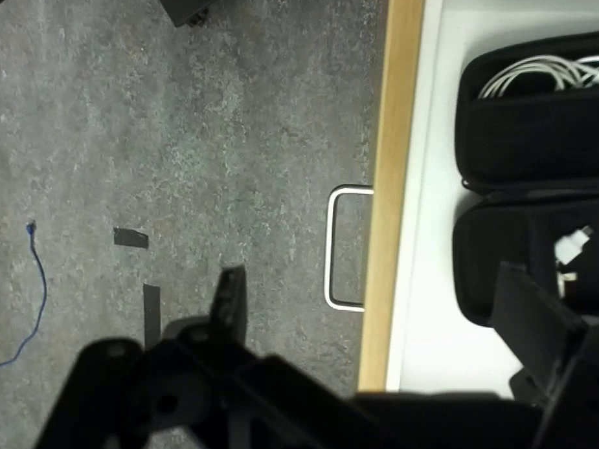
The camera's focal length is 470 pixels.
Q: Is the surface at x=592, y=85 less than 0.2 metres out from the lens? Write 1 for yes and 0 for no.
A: 0
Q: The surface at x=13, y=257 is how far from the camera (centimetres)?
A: About 134.2 centimetres.
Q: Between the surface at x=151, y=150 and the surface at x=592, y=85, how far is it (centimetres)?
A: About 102.3 centimetres.
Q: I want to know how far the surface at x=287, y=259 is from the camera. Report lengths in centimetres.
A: About 122.5 centimetres.
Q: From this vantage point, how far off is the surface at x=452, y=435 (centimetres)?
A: About 8.7 centimetres.
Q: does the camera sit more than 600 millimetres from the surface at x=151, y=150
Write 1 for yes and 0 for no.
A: 1
